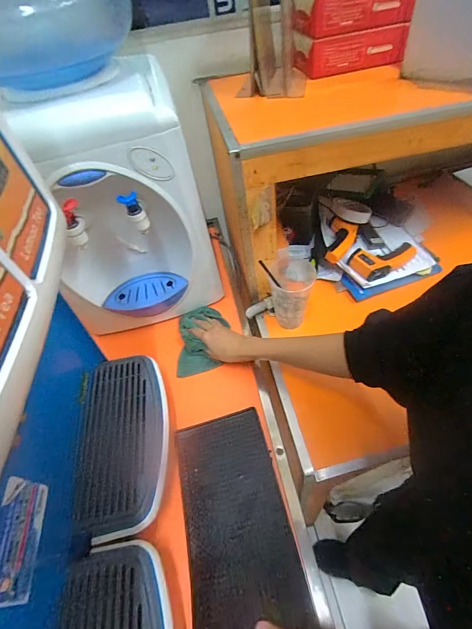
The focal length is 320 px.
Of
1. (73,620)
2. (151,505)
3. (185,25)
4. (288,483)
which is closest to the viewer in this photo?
(73,620)

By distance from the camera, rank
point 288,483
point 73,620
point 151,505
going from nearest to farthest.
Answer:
1. point 73,620
2. point 151,505
3. point 288,483

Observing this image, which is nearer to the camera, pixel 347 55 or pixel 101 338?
pixel 347 55

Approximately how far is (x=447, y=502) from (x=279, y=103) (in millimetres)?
647

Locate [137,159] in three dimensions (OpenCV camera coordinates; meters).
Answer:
(-0.139, -0.218, 0.442)

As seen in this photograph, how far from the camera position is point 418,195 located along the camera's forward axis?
82.9 cm

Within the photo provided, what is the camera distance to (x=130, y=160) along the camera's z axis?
0.441 m

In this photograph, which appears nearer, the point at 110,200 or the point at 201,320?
the point at 110,200

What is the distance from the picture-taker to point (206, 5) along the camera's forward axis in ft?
3.171

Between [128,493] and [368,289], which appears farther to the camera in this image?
[368,289]

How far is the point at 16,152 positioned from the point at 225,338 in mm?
423

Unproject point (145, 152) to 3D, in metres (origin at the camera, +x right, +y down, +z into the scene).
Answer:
(-0.126, -0.227, 0.440)

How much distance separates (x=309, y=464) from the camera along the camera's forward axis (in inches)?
20.82

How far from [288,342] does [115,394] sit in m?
0.301

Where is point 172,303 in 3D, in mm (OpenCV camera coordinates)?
(-133, -26, 683)

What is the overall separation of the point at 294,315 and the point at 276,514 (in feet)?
1.074

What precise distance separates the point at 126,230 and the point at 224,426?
0.387 m

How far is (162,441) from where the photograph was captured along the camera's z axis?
53.5cm

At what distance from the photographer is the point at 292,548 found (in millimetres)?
477

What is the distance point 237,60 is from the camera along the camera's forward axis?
65.0 centimetres

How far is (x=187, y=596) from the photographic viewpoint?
446 millimetres

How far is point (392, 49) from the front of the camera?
0.565 metres

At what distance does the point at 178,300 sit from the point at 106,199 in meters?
0.251
